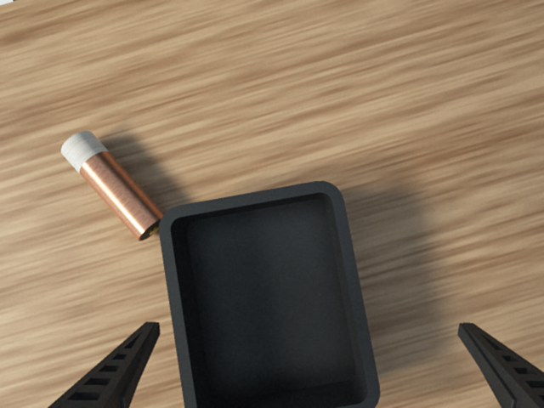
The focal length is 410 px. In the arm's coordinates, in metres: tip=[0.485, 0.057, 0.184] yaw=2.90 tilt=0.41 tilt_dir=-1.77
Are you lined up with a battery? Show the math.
Battery: at (113, 184)
Where the gripper would land: (299, 294)
Error right in the picture ≈ -0.104 m
Error up in the picture ≈ 0.063 m
Picture right, in the arm's axes = (cos(yaw), sin(yaw)) = (cos(2.90), sin(2.90)) = (-0.971, 0.239)
Picture up, in the arm's axes = (-sin(yaw), cos(yaw)) = (-0.239, -0.971)
Move = error right × picture right + error up × picture up = -0.104 × (-0.971, 0.239) + 0.063 × (-0.239, -0.971) = (0.086, -0.086) m
Target = tip + move = (0.485, 0.057) + (0.086, -0.086) = (0.571, -0.029) m
Distance to move = √(0.086² + (-0.086)²) = 0.122 m
Lined up (within 0.02 m)? 0.122 ≥ 0.02, so no
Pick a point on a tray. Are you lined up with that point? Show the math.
Tray: at (268, 301)
Where the gripper would land: (299, 294)
Error right in the picture ≈ -0.019 m
Error up in the picture ≈ -0.004 m
Picture right, in the arm's axes = (cos(yaw), sin(yaw)) = (cos(2.90), sin(2.90)) = (-0.971, 0.239)
Picture up, in the arm's axes = (-sin(yaw), cos(yaw)) = (-0.239, -0.971)
Move = error right × picture right + error up × picture up = -0.019 × (-0.971, 0.239) + (-0.004) × (-0.239, -0.971) = (0.019, -0.001) m
Target = tip + move = (0.485, 0.057) + (0.019, -0.001) = (0.504, 0.056) m
Distance to move = √(0.019² + (-0.001)²) = 0.019 m
Lined up (within 0.02 m)? 0.019 < 0.02, so yes
